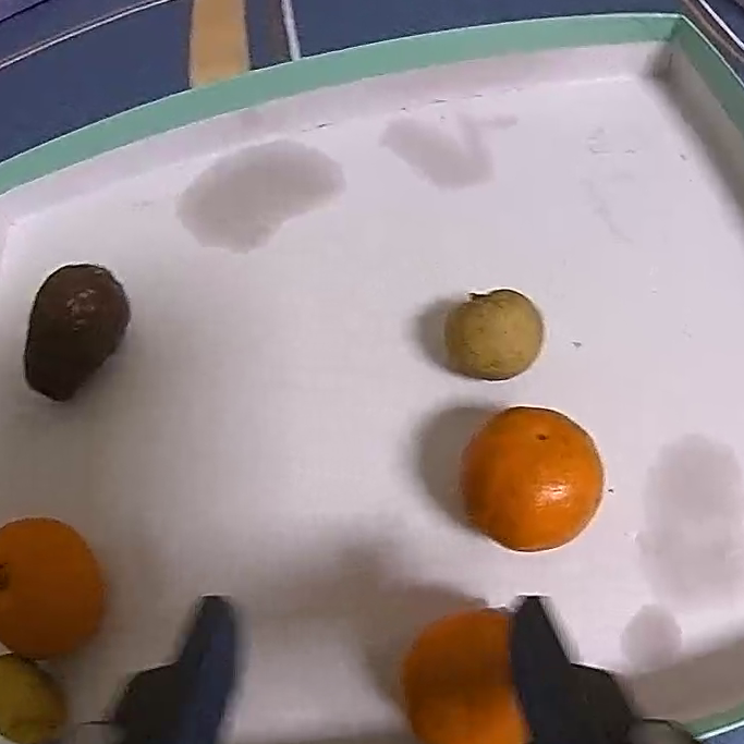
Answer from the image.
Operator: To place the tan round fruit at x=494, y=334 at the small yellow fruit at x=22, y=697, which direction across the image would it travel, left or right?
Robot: left
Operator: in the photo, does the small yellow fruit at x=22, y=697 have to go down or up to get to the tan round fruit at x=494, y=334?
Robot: up
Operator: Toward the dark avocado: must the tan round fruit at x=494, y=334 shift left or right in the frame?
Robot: left
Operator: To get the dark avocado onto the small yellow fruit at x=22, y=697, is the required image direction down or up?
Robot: down
